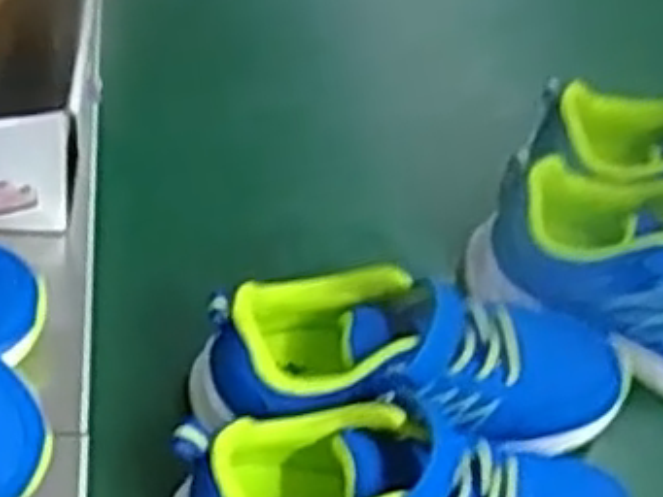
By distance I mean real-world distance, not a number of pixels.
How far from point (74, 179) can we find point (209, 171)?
154 millimetres

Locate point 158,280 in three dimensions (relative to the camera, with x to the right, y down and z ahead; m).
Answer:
(-0.097, 0.018, 0.682)

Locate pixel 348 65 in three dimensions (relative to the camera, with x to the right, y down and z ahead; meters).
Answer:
(0.010, -0.115, 0.778)

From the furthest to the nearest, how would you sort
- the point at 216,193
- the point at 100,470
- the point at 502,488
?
the point at 216,193 → the point at 100,470 → the point at 502,488

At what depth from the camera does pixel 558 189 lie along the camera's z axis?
65.6cm

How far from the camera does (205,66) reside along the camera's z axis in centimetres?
78.1

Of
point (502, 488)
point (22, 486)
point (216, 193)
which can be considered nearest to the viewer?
point (22, 486)

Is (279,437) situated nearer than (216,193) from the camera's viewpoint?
Yes

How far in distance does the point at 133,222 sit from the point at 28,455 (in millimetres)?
273

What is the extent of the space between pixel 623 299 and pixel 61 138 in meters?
0.286

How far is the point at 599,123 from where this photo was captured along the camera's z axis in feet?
2.267

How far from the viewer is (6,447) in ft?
1.443

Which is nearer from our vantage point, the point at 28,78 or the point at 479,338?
the point at 479,338

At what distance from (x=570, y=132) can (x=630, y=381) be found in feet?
0.469

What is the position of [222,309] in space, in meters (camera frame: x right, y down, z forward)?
(-0.049, 0.027, 0.546)

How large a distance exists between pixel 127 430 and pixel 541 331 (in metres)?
0.214

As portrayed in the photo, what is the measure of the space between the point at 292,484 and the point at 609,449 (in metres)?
0.173

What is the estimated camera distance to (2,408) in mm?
441

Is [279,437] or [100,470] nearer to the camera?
[279,437]

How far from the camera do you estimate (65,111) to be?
55.5cm

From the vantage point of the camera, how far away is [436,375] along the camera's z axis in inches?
21.78

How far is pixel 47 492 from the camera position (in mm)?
573

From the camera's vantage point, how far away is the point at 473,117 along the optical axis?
0.745 metres
